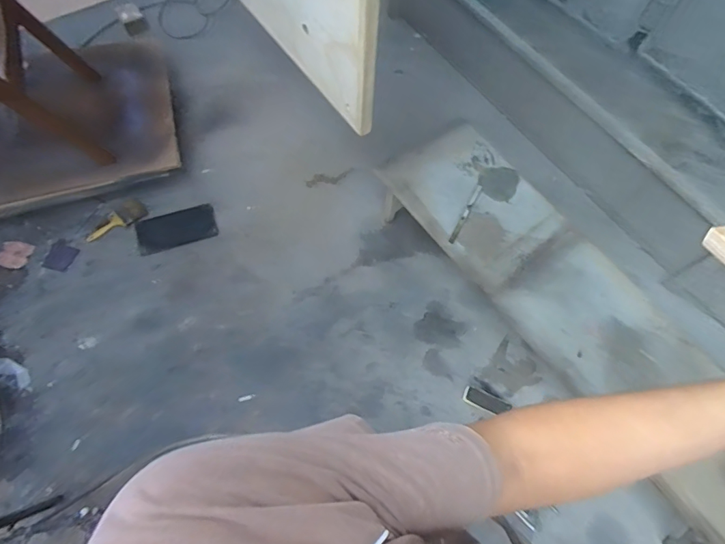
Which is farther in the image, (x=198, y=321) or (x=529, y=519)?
(x=198, y=321)

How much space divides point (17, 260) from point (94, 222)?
0.996 ft

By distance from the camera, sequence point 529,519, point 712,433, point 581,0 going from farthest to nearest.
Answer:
1. point 581,0
2. point 529,519
3. point 712,433

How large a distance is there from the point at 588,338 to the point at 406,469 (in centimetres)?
123.5

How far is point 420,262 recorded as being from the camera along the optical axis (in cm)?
171.8

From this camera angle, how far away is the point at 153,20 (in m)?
2.202

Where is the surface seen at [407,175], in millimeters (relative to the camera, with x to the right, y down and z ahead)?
(158, -336, 1566)

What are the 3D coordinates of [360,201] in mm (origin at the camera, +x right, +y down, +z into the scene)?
(-7, -290, 1846)

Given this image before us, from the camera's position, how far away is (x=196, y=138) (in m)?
1.912

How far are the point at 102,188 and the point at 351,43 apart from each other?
1219 mm

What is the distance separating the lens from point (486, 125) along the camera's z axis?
222.3cm

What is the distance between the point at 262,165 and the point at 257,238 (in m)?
0.331

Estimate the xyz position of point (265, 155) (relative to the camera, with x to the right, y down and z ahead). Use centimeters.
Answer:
(-41.5, -49.7, 192.1)

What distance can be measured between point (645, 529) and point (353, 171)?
164.3 centimetres

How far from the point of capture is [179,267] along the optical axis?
178.1 centimetres

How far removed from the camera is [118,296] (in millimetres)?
1705

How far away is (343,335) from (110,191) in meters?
1.074

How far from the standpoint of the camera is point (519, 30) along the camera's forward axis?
7.216 ft

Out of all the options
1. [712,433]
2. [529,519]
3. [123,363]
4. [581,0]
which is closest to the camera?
[712,433]

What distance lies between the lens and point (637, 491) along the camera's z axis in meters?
1.410

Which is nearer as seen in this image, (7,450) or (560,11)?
(7,450)

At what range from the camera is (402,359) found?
5.365 feet

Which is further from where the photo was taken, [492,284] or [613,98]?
[613,98]
